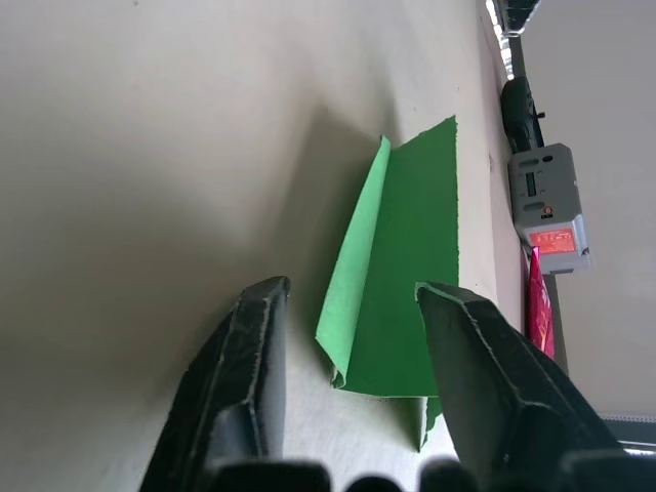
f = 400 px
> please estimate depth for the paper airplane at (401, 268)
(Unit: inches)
5.6 in
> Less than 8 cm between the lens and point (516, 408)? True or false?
true
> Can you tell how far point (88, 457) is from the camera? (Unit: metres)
0.064 m
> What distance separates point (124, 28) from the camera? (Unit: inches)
3.2 in
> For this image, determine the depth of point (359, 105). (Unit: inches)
6.5 in
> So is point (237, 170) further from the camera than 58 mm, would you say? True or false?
true
